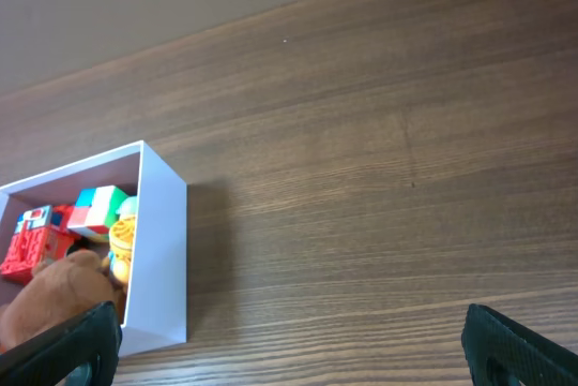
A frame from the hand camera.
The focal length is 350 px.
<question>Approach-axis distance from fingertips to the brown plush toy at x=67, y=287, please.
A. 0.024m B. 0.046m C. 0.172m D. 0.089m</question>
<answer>C</answer>
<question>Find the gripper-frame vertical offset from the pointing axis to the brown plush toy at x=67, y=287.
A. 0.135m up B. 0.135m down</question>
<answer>B</answer>
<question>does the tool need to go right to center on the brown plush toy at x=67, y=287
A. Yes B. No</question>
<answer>B</answer>
